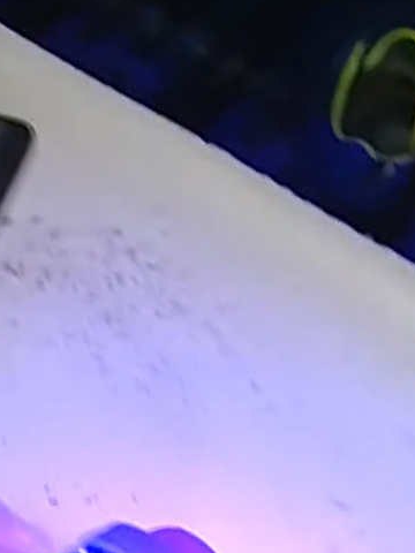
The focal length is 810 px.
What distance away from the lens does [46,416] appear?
14.51 inches

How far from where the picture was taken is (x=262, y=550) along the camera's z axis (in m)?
0.35

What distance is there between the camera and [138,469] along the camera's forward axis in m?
0.36

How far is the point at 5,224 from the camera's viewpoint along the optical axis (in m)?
0.41

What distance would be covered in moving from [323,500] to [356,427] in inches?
1.41

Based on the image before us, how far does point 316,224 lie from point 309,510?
0.474 ft

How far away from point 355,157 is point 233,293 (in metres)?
0.13

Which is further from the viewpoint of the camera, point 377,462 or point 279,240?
point 279,240

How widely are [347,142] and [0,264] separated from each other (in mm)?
213

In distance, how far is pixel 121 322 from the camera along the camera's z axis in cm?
39.2

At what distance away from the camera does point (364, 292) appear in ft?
1.35

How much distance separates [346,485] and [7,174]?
0.725ft

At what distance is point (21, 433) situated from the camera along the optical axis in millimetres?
363

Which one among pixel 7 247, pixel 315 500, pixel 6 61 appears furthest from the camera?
pixel 6 61

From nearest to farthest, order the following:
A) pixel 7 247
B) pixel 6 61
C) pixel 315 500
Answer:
pixel 315 500 → pixel 7 247 → pixel 6 61

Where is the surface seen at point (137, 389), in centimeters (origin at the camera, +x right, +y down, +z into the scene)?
(-3.3, 5.2, 37.8)

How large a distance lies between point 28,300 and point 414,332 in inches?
7.35

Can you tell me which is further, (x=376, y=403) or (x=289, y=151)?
(x=289, y=151)

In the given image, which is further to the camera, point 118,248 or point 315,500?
point 118,248

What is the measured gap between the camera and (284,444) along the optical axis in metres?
0.37

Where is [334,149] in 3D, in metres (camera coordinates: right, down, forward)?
(0.074, -0.075, 0.479)

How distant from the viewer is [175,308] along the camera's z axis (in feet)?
1.31

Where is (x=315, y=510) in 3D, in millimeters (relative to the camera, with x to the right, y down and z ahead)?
(44, 98, 360)
